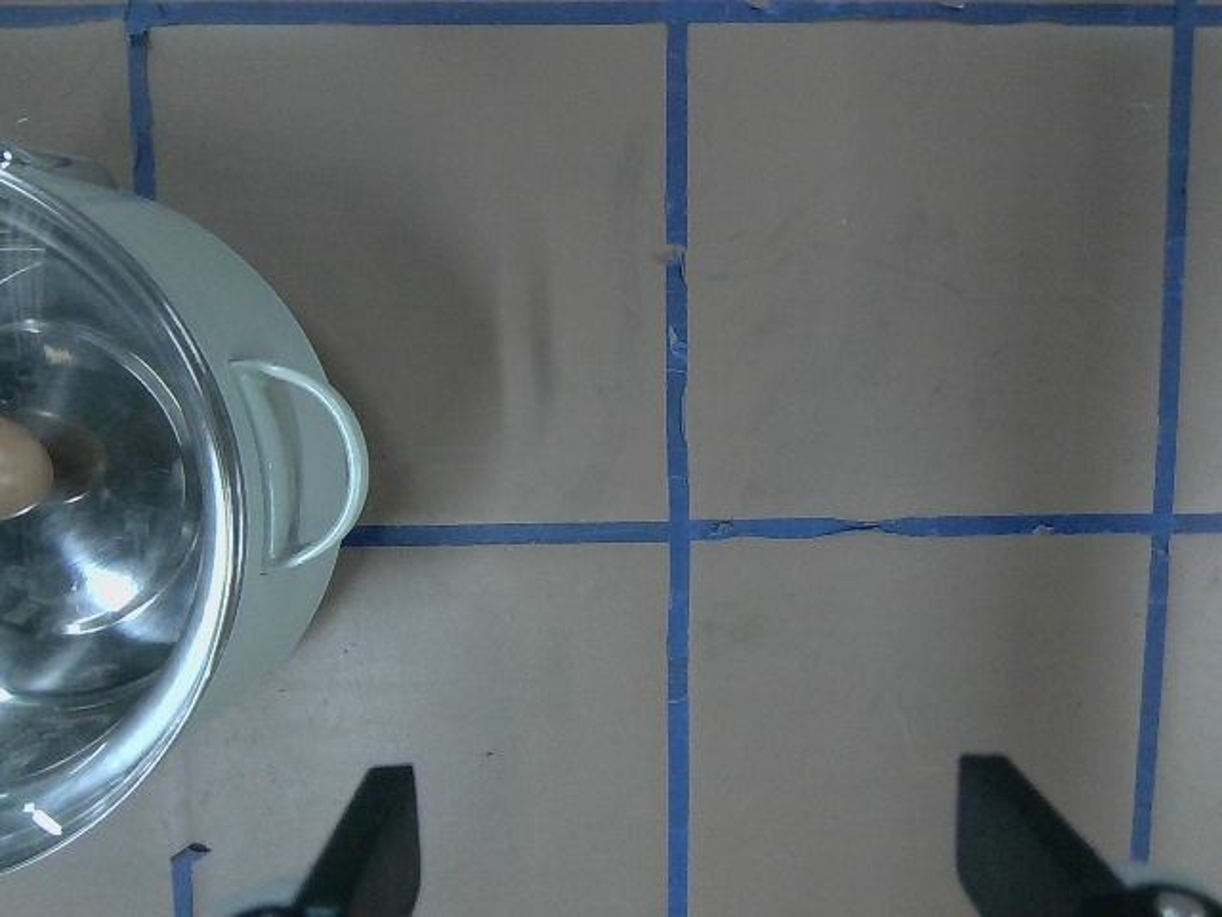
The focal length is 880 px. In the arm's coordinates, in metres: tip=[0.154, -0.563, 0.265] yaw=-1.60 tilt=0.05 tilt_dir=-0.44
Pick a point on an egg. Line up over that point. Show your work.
Egg: pixel (27, 476)
Where the gripper would land: (631, 557)
Gap right in the image ≈ -0.234 m
Gap up in the image ≈ 0.046 m
Image right, in the arm's axes = (cos(yaw), sin(yaw)) = (cos(-1.60), sin(-1.60)) = (-0.029, -1.000)
Image up, in the arm's axes = (-sin(yaw), cos(yaw)) = (1.000, -0.029)
Move = gap right × image right + gap up × image up = -0.234 × (-0.029, -1.000) + 0.046 × (1.000, -0.029) = (0.053, 0.233) m
Goal = tip + move = (0.154, -0.563) + (0.053, 0.233) = (0.207, -0.330) m
Distance to move = √(0.053² + 0.233²) = 0.239 m
Lined up already (within 0.02 m)? 0.239 ≥ 0.02, so no
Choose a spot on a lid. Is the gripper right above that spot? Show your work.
Lid: pixel (117, 469)
Where the gripper would land: (631, 557)
Gap right in the image ≈ -0.218 m
Gap up in the image ≈ 0.047 m
Image right, in the arm's axes = (cos(yaw), sin(yaw)) = (cos(-1.60), sin(-1.60)) = (-0.029, -1.000)
Image up, in the arm's axes = (-sin(yaw), cos(yaw)) = (1.000, -0.029)
Move = gap right × image right + gap up × image up = -0.218 × (-0.029, -1.000) + 0.047 × (1.000, -0.029) = (0.053, 0.217) m
Goal = tip + move = (0.154, -0.563) + (0.053, 0.217) = (0.207, -0.346) m
Distance to move = √(0.053² + 0.217²) = 0.223 m
Lined up (within 0.02 m)? 0.223 ≥ 0.02, so no
